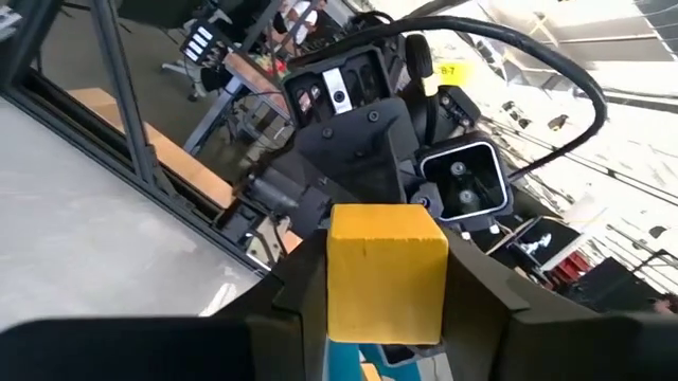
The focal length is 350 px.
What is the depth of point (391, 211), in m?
0.105
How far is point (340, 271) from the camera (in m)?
0.085
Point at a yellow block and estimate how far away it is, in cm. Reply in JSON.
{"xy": [386, 272], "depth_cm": 8.5}
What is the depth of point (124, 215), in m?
0.413
